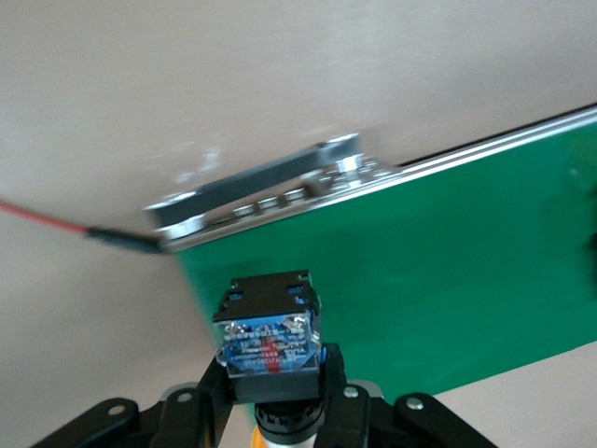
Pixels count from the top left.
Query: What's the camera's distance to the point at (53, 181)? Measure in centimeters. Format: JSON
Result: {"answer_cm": 23.8}
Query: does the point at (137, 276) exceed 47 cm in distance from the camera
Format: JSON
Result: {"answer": false}
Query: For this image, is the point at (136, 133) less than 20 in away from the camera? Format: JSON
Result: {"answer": true}
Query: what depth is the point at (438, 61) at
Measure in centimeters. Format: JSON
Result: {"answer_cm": 24.4}
